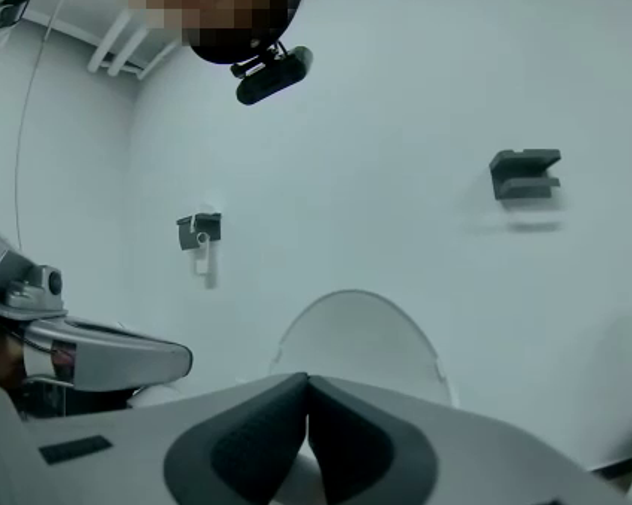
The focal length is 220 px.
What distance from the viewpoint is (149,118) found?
49.54 inches

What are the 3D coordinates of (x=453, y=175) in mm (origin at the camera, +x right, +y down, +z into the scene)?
(369, -209, 536)

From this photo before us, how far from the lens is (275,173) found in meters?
0.77

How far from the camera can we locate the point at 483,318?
0.49 metres

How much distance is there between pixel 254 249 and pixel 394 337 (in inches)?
23.64

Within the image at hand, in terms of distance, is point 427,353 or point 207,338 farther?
point 207,338

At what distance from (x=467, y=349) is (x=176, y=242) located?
1253mm

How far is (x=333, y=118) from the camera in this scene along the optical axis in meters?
0.68

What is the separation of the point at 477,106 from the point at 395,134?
0.851ft

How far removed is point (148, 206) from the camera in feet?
3.83

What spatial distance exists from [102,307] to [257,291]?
1.34m

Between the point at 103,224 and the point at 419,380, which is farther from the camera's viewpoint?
the point at 103,224

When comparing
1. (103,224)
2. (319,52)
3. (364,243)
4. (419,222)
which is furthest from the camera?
(103,224)

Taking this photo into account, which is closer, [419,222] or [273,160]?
[419,222]

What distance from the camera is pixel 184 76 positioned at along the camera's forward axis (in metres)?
1.10

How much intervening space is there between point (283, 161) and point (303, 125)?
0.471 ft

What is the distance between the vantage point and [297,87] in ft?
2.45

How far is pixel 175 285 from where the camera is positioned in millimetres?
1017

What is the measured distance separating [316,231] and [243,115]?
0.62 m

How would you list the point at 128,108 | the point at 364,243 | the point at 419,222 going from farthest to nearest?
the point at 128,108 → the point at 364,243 → the point at 419,222

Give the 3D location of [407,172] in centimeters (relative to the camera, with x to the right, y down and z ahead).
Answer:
(25.6, -22.6, 58.8)

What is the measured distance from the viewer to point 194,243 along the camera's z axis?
2.667ft

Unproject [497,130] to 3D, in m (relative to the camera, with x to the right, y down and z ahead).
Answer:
(0.497, -0.339, 0.481)
